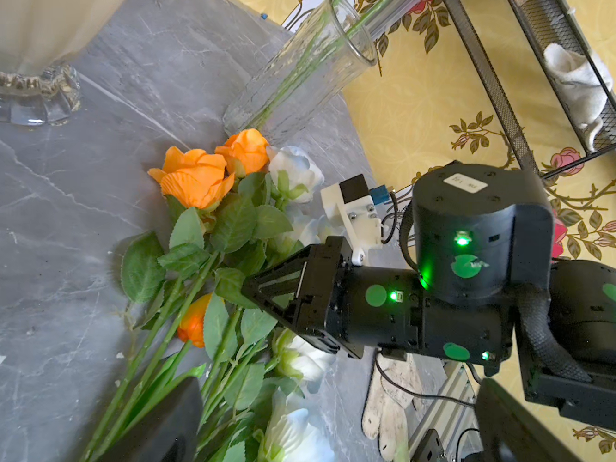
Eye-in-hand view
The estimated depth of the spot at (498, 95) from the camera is 50.1 cm.
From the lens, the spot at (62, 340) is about 23.3 cm away.
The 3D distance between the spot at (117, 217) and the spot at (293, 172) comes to 17.3 cm.
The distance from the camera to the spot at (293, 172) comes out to 35.5 cm.
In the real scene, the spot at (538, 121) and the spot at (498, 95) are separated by 10.3 cm, point to point.
